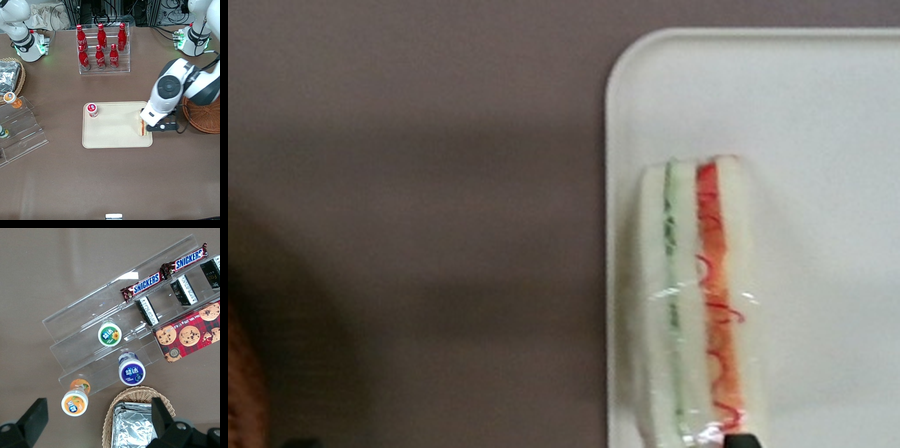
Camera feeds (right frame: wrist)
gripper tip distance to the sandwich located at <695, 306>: 15 centimetres
